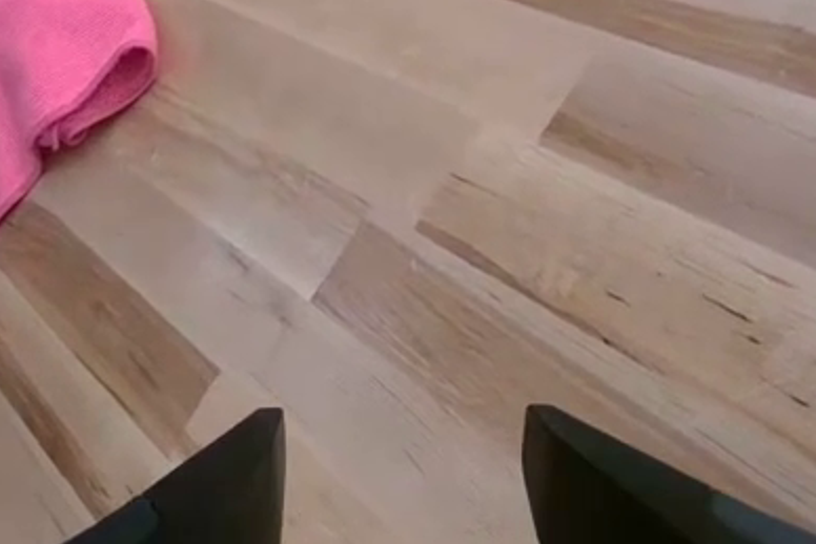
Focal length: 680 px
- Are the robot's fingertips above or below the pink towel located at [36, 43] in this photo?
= below
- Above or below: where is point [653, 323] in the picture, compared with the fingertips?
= above
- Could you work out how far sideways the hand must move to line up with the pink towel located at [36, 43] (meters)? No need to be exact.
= 0.17 left
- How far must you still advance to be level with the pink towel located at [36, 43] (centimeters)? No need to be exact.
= 29
